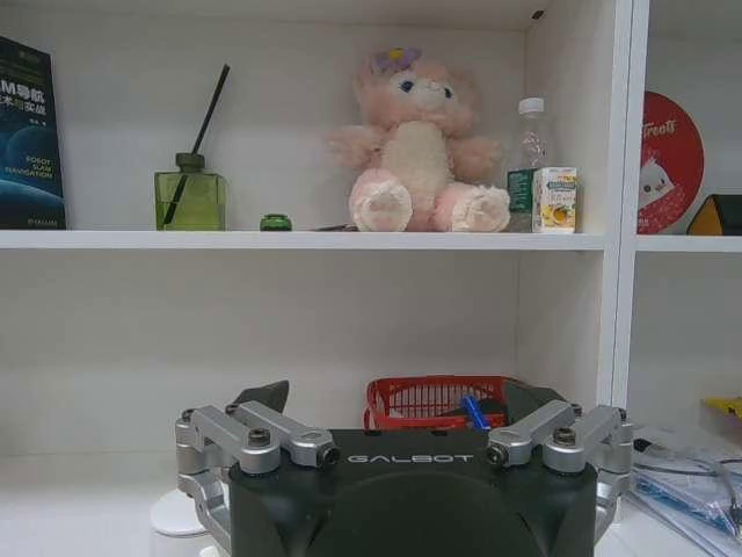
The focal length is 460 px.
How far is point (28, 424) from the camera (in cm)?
71.1
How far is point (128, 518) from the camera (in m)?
0.553
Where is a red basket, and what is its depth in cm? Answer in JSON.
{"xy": [419, 400], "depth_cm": 74.8}
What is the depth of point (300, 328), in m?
0.732
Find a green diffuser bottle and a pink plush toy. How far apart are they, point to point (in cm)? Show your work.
Green diffuser bottle: pixel (191, 194), depth ≈ 66.4 cm
Pink plush toy: pixel (419, 163), depth ≈ 59.8 cm
Difference across the image ≈ 32.6 cm
Depth difference = 66.4 - 59.8 = 6.6 cm
Distance = √(difference across the image² + depth difference²) = √(32.6² + 6.6²) = 33.3 cm
